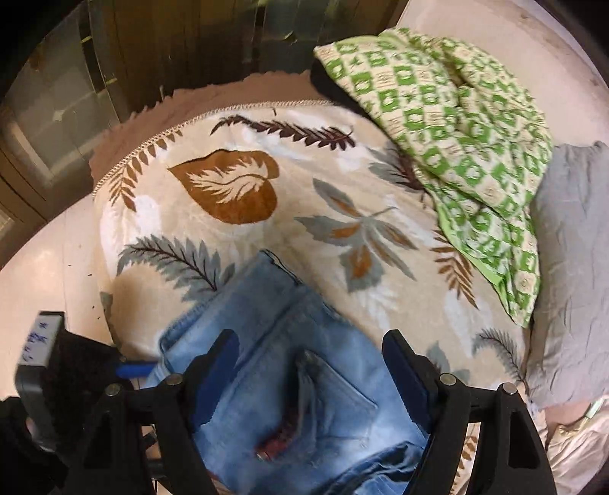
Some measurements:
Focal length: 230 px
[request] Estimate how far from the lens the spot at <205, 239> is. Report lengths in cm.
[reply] Close to 24.4 centimeters.
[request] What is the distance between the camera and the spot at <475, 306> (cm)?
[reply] The spot at <475, 306> sits about 31.1 centimeters away.
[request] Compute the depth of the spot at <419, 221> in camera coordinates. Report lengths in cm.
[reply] That's 32.0 centimeters.
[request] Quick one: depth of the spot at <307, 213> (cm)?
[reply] The spot at <307, 213> sits about 28.0 centimeters away.
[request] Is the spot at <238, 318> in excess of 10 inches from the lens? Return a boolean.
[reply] false
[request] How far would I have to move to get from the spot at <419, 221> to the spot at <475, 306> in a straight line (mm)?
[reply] Close to 172 millimeters.
